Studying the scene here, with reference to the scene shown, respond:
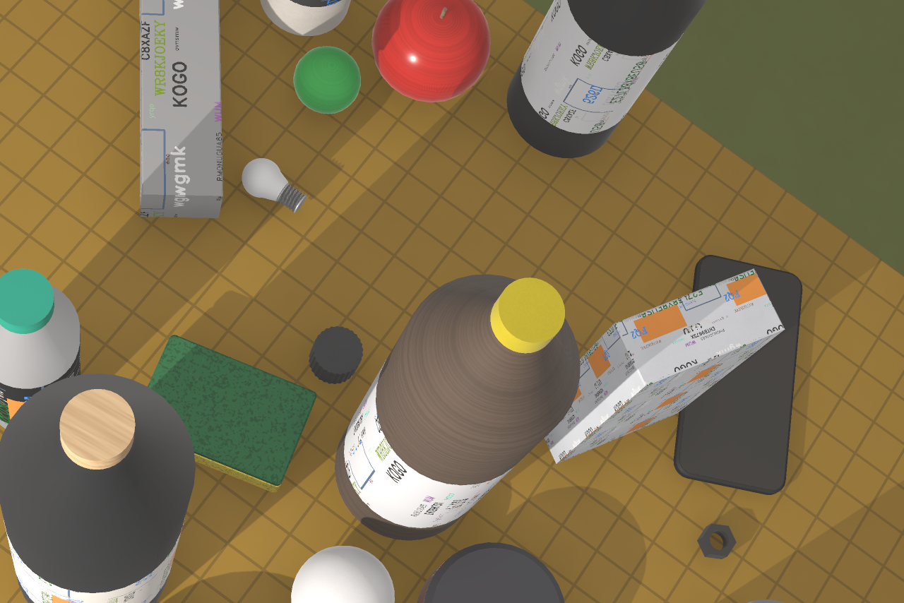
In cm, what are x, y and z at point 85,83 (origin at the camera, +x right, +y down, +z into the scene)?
(-23.0, -13.7, 106.6)

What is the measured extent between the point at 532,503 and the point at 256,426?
0.178m

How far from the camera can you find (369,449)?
2.984 feet

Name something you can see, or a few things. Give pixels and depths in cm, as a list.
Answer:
- cap [335, 354]: 102.0 cm
- bottle [458, 404]: 78.4 cm

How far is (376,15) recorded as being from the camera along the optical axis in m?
1.123

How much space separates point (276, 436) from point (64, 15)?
1.016 feet

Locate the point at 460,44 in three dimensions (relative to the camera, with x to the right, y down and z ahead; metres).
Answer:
(0.005, -0.160, 1.054)

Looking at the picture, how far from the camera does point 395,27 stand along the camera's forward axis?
1.055 metres

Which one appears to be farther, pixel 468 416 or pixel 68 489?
pixel 468 416

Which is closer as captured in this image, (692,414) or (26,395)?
(26,395)

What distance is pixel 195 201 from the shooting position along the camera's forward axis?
40.40 inches

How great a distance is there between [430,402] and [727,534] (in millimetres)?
326

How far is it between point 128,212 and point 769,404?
1.382 ft

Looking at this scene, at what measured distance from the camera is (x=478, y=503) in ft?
3.383

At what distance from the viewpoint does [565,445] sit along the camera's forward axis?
40.24 inches

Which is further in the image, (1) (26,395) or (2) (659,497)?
(2) (659,497)

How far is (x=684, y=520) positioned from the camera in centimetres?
105.5

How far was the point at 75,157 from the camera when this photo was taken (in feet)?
3.443
